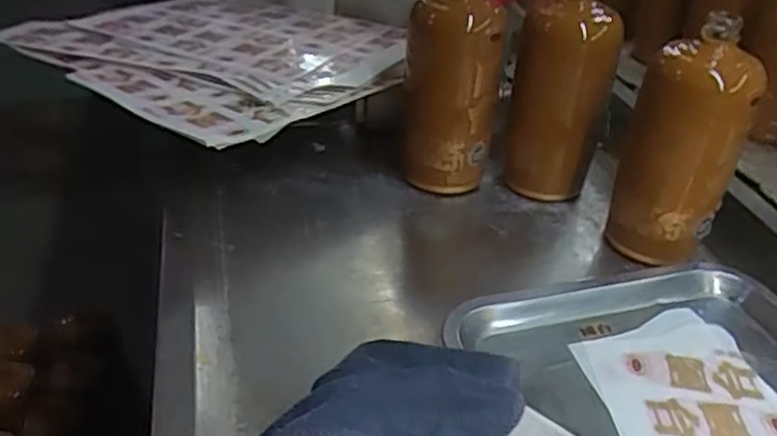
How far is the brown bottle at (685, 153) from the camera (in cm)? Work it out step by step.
Edge pixels: (731, 14), (635, 259)
Real span ≈ 20.6 cm
Span in the image = √((731 − 635)² + (259 − 14)²) = 263 px
Focal length ≈ 700 px
Depth = focal length × real span / span in the image = 700 × 20.6 / 263 = 54.8 cm
